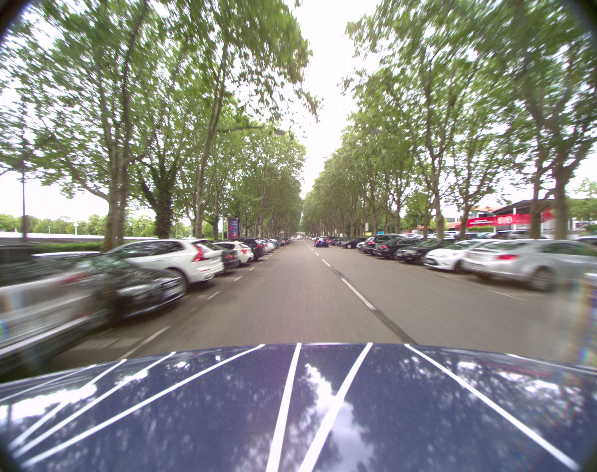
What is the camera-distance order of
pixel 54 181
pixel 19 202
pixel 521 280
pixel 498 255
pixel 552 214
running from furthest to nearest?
pixel 54 181 > pixel 19 202 > pixel 552 214 > pixel 498 255 > pixel 521 280

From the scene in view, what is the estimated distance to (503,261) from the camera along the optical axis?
6.00 meters

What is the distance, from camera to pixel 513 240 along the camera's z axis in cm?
2007

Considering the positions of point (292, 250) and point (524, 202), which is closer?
point (292, 250)

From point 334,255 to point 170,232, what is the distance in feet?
60.1

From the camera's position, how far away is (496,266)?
240 inches

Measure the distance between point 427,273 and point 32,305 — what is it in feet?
35.7

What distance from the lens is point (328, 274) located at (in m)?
8.83

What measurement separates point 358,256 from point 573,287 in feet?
37.1

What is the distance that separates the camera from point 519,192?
970 inches

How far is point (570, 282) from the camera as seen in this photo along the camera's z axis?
5.79 m

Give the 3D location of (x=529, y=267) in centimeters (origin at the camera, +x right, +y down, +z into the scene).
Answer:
(630, 79, 576)

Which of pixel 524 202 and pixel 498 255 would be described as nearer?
pixel 498 255

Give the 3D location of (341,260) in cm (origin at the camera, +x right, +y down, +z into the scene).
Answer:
(284, 147, 1420)

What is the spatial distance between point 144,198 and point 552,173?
33008 mm

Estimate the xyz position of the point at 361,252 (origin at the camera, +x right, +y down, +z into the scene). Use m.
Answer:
(5.92, 1.39, 20.13)

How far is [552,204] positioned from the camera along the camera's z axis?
860cm

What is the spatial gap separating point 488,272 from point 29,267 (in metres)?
9.56

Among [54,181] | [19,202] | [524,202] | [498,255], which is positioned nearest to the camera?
[498,255]

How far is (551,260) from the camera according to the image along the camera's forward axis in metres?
5.82

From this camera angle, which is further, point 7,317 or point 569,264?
point 569,264

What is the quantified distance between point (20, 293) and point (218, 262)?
5013 millimetres

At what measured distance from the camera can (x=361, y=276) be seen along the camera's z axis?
846 cm
